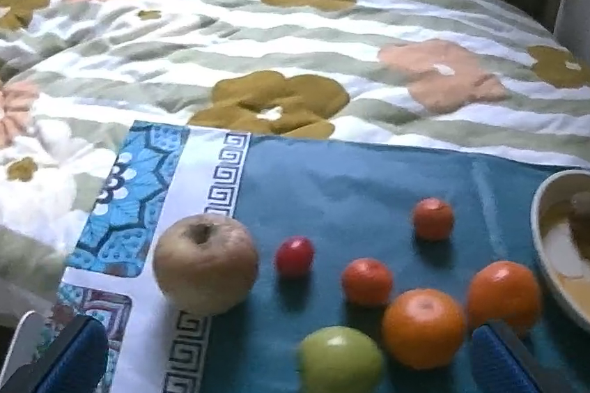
- Suppose a pointer is wrongly resting on the green fruit at (337, 360) instead of the apple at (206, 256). To fix it, should it slide left or right in the picture?
1. left
2. right
- 1
- Is the x-value of the apple larger than that of the green fruit at (337, 360) in the image?
1. yes
2. no
- 2
- If a marble started at the bowl at (562, 184) and rolled straight toward the left edge of the photo, would it cross the photo's centre line?
1. yes
2. no
- 1
- Dragging the bowl at (562, 184) to the right in the image: toward the centre or away from the centre?
1. away from the centre
2. toward the centre
- 1
